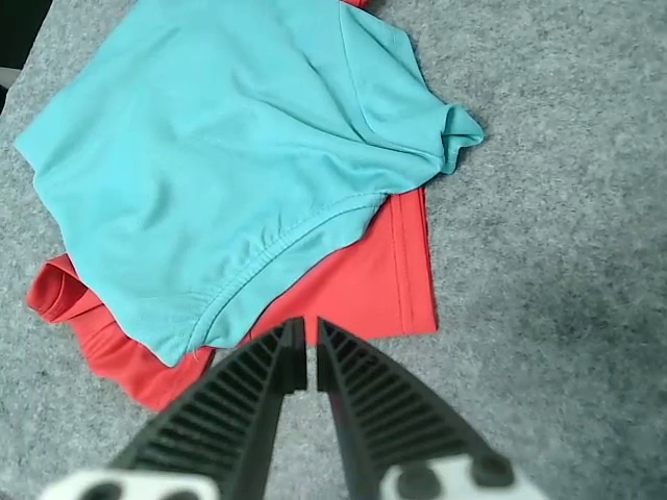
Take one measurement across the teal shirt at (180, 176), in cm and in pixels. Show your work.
True span ≈ 23.3 cm
Edge pixels: (73, 262), (378, 20)
Span in the image = √((378 − 73)² + (262 − 20)²) = 389 px
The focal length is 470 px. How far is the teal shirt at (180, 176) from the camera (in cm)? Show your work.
Distance = focal length × true span ÷ span in the image = 470 × 23.3 ÷ 389 = 28.2 cm
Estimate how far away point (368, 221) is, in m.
0.26
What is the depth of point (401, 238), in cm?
26.3
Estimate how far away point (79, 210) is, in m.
0.30
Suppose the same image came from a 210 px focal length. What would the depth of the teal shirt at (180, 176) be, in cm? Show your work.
Distance = focal length × true span ÷ span in the image = 210 × 23.3 ÷ 389 = 12.6 cm
